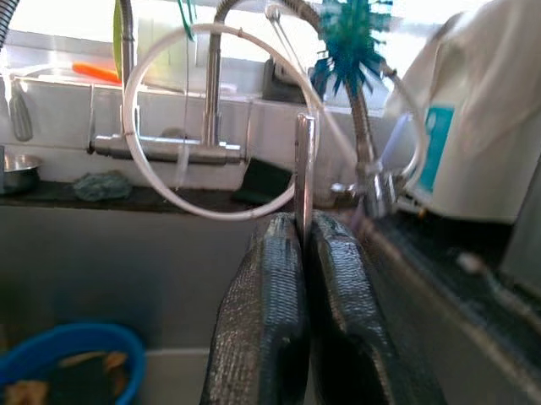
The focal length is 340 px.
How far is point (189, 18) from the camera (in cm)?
36.9
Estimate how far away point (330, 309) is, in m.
0.061
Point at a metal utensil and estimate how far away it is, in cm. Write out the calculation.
Pixel: (304, 169)
Edge pixels: (302, 252), (306, 115)
Size in pixels = sqrt((306 - 302)**2 + (252 - 115)**2) = 137 px
Real size ~ 3.5 cm
Depth = focal length * real size / size in pixels = 340 * 3.5 / 137 = 8.7 cm
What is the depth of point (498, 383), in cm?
23.1
